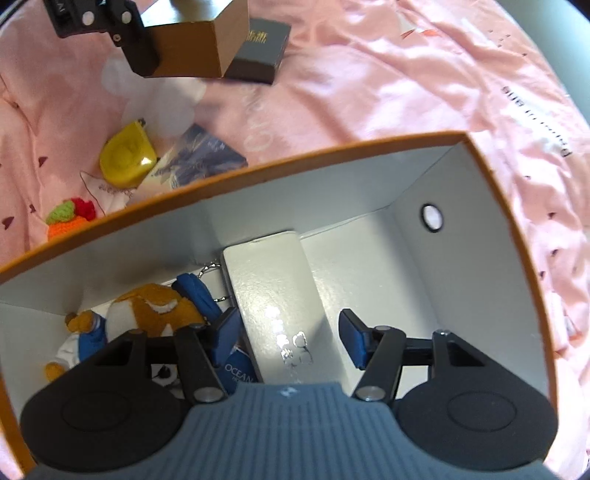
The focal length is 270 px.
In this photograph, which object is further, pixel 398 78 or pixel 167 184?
pixel 398 78

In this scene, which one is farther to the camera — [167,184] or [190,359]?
[167,184]

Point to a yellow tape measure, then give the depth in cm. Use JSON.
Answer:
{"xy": [125, 155], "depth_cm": 17.4}

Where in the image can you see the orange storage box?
(259,171)

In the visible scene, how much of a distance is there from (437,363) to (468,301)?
0.153 m

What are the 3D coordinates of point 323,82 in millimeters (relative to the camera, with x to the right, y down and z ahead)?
(33, -168, 241)

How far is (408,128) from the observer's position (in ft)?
0.788

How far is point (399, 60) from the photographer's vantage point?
0.885 ft

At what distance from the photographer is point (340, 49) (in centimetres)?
25.6

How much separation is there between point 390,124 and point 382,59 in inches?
4.40

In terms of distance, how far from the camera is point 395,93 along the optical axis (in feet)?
0.829

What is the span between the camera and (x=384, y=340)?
8.5cm

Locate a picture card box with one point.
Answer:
(207, 155)

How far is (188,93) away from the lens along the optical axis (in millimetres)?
203

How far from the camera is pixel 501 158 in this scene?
27.4cm

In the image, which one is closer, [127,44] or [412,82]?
[127,44]

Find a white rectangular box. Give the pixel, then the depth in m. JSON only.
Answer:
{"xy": [275, 292], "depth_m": 0.160}

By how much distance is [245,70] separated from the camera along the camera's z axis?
20.4 centimetres

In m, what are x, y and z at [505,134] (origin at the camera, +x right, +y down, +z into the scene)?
(0.325, -0.172, 0.294)

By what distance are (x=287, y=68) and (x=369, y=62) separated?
102 mm

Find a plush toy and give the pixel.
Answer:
[148, 310]

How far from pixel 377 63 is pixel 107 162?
300mm
